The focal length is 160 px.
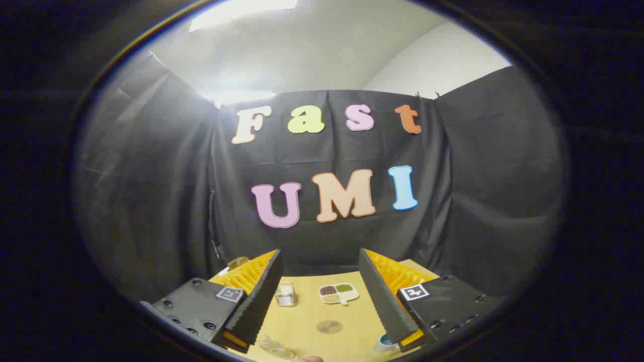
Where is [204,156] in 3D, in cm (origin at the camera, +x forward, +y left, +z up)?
(82.4, 78.9, 22.5)

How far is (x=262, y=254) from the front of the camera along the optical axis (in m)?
0.841

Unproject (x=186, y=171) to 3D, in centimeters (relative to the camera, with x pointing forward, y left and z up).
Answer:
(68.9, 81.4, 10.6)

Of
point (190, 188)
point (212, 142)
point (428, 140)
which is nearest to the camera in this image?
point (190, 188)

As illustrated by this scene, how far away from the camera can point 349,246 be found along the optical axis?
2.918 ft

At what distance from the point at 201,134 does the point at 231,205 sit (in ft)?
1.938

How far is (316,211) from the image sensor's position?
89.3 centimetres

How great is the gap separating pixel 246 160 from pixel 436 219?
132.8 cm

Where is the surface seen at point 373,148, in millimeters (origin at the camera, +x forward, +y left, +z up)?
(971, -287, 275)

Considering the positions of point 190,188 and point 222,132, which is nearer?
point 190,188

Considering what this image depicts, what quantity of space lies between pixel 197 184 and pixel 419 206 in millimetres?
1391

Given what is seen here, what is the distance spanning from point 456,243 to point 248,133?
1650 mm

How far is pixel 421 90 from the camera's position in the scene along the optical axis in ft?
4.347

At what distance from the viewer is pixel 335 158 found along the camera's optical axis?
0.941 metres

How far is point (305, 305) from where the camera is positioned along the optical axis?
1.541 feet

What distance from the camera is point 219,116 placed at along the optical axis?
0.904 meters

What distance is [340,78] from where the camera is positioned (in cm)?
242.0

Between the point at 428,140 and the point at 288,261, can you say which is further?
the point at 428,140

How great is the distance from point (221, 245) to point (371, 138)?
122.7cm

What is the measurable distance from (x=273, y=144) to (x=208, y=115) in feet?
2.010

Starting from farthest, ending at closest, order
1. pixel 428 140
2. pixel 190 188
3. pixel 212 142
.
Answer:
pixel 428 140 > pixel 212 142 > pixel 190 188

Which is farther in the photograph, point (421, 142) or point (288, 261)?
point (421, 142)

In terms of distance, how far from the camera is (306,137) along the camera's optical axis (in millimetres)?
942
